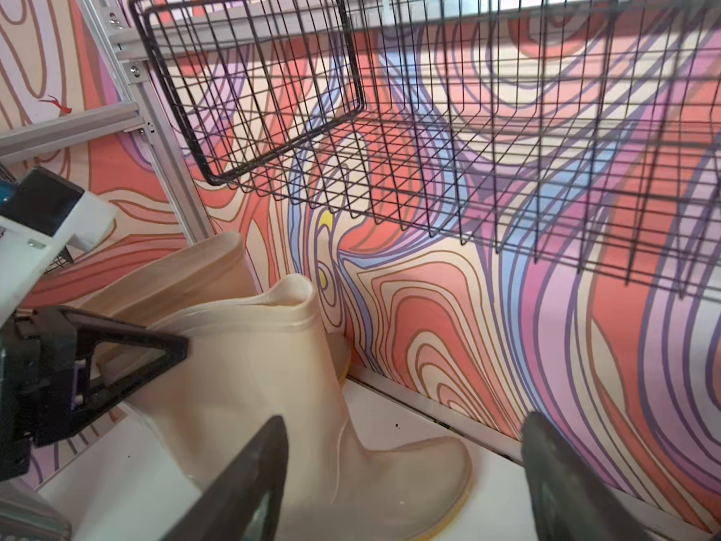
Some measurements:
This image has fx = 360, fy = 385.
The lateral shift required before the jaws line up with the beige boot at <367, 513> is 42 millimeters to the left.
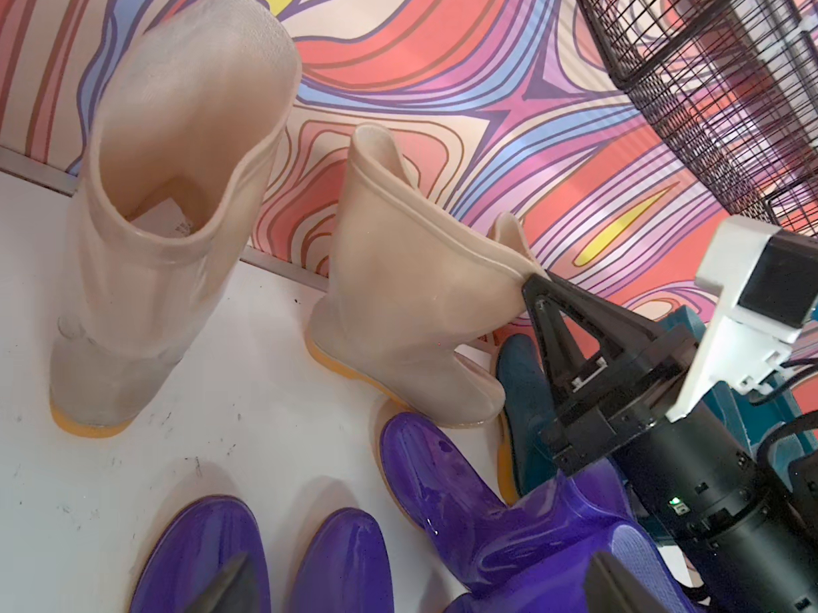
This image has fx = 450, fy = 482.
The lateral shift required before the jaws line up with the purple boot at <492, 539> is 65 millimeters to the right.
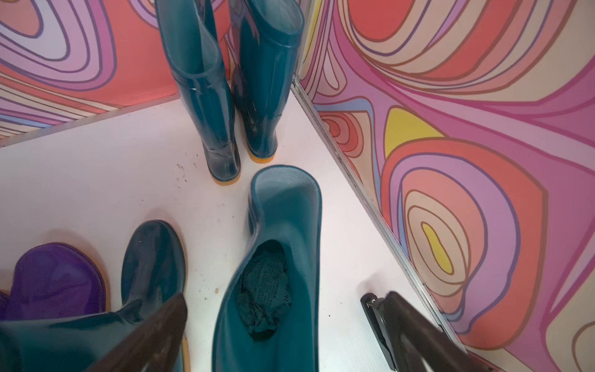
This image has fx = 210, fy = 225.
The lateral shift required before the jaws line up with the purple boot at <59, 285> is 302 millimeters to the left.
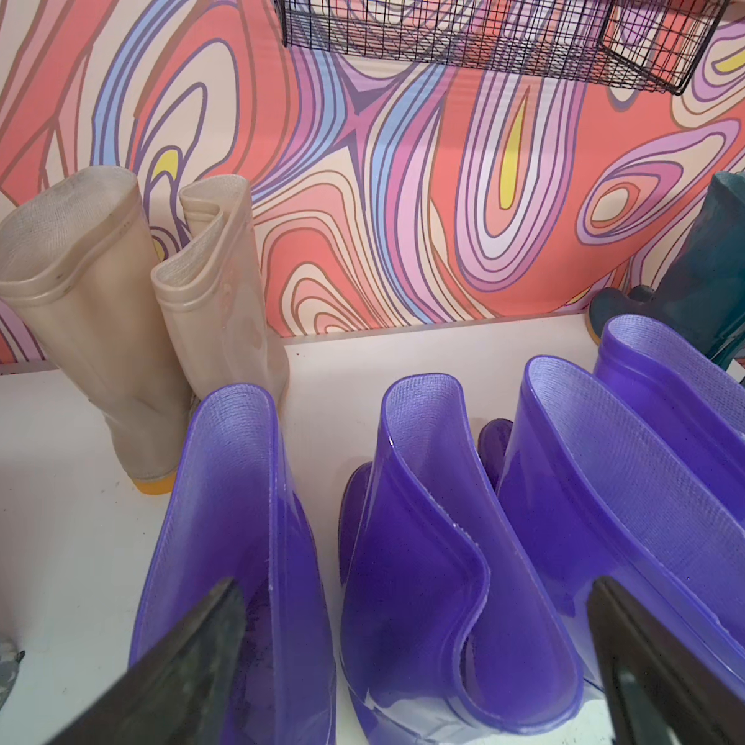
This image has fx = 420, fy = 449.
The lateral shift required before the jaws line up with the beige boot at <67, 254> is 221 millimeters to the left.
